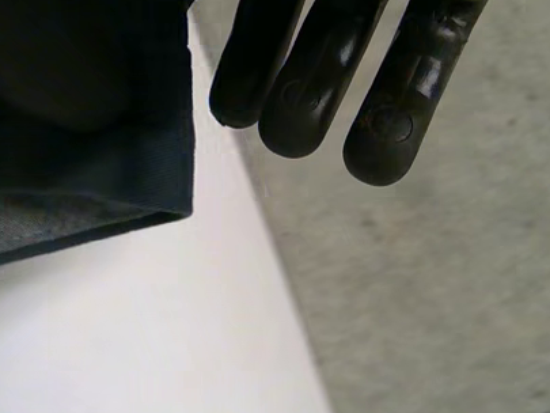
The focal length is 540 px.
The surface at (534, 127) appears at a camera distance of 0.516 m.
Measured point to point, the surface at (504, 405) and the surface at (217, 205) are 0.355 m apart.
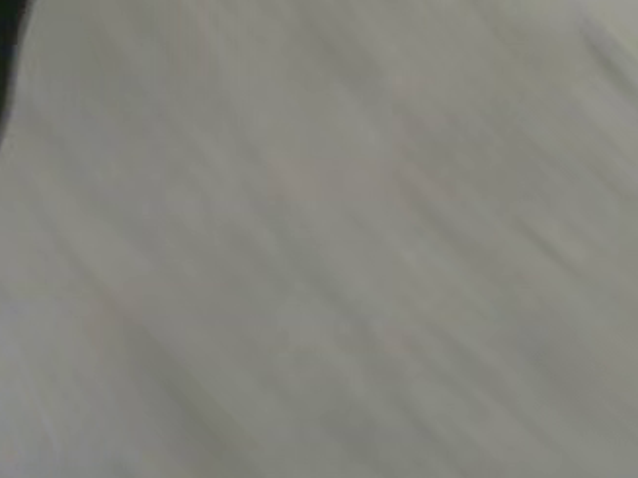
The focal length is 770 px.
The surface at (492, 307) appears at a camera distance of 0.562 m.
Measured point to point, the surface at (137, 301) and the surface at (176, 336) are 0.039 m apart.
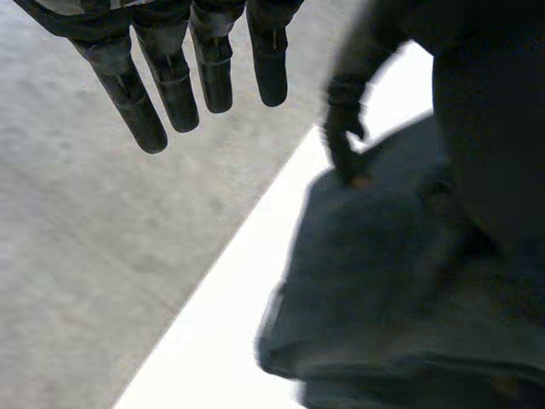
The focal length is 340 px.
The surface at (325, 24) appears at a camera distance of 0.974 m.
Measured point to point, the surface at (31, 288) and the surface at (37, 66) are 0.392 m apart.
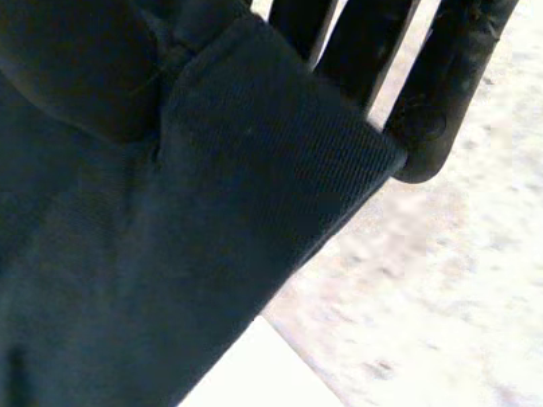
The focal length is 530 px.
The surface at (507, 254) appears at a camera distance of 0.626 m.
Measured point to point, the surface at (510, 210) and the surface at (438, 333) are 0.170 m apart.
